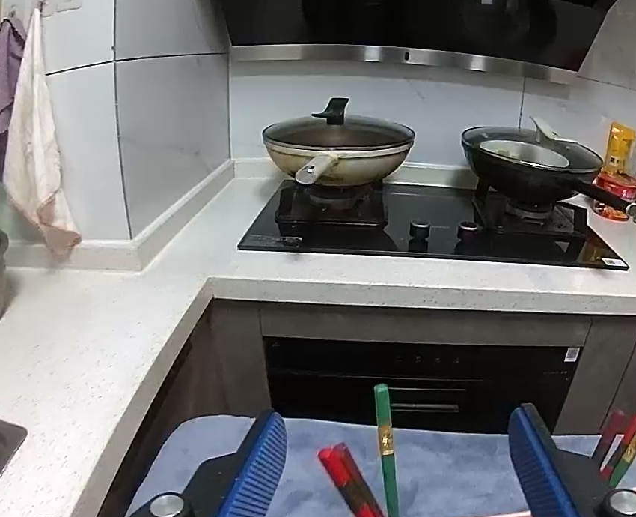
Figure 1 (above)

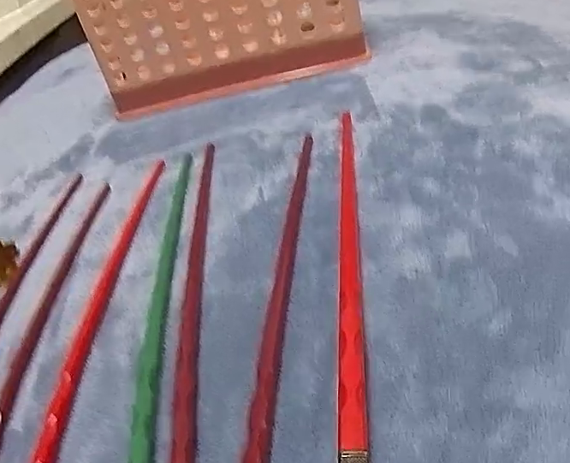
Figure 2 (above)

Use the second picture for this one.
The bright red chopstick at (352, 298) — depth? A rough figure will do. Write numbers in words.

One hundred eighty millimetres

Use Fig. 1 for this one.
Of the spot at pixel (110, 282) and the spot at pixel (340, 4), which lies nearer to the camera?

The spot at pixel (110, 282)

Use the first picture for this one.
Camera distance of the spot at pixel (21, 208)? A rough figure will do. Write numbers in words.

Six hundred eighty-four millimetres

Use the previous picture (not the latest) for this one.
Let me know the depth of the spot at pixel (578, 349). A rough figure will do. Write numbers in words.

Seven hundred forty-nine millimetres

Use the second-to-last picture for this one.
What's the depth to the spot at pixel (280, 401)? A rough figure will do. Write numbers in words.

Eight hundred eighty-three millimetres

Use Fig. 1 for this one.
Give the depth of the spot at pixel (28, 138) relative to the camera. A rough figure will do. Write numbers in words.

Six hundred forty-four millimetres

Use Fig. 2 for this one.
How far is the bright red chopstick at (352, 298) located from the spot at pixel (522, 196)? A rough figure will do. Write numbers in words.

Eighty-eight millimetres

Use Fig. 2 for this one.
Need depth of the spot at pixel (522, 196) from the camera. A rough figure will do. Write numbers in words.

Two hundred five millimetres

